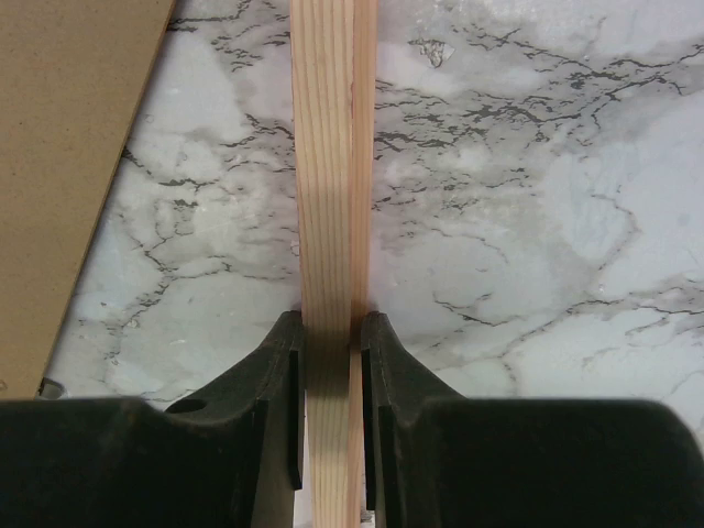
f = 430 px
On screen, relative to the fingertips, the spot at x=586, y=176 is higher.
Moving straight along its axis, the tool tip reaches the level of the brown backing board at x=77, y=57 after 0.031 m.
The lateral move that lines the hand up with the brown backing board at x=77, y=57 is 0.065 m left.
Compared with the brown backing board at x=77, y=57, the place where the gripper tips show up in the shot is lower.
